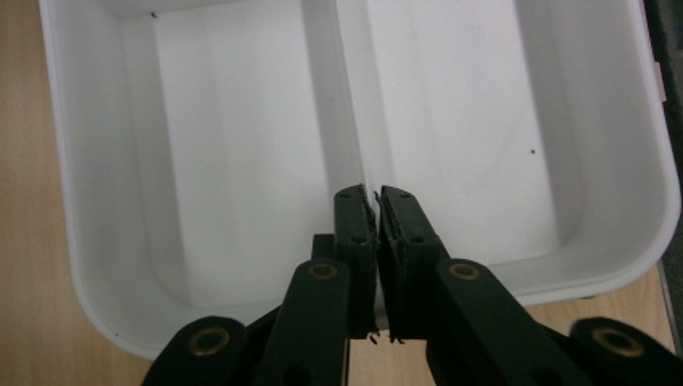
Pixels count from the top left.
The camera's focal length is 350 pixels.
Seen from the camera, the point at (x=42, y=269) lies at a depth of 26.6 cm.
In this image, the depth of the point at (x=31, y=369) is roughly 26.0 cm.
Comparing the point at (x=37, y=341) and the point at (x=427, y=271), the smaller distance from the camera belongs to the point at (x=427, y=271).
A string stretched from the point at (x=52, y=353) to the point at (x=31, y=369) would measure 1.8 cm.
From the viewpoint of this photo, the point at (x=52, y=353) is 26.2 cm away.
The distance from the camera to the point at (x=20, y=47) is 28.3 cm.
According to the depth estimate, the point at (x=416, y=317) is 8.2 cm from the camera.
